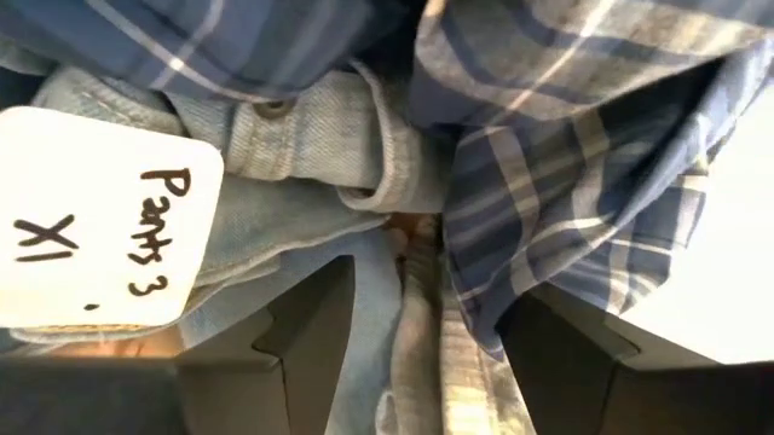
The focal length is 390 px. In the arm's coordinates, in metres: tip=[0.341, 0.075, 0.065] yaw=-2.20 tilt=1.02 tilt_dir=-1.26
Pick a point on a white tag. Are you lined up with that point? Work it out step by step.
White tag: at (104, 218)
Spot straight below the gripper: (421, 285)
Error right in the image ≈ -0.073 m
Error up in the image ≈ 0.005 m
Image right, in the arm's axes = (cos(yaw), sin(yaw)) = (cos(-2.20), sin(-2.20)) = (-0.589, -0.808)
Image up, in the arm's axes = (-sin(yaw), cos(yaw)) = (0.808, -0.589)
Move = error right × image right + error up × image up = -0.073 × (-0.589, -0.808) + 0.005 × (0.808, -0.589) = (0.047, 0.056) m
Target = tip + move = (0.341, 0.075) + (0.047, 0.056) = (0.388, 0.131) m
Length of the move = √(0.047² + 0.056²) = 0.073 m
Lined up (within 0.02 m)? 0.073 ≥ 0.02, so no
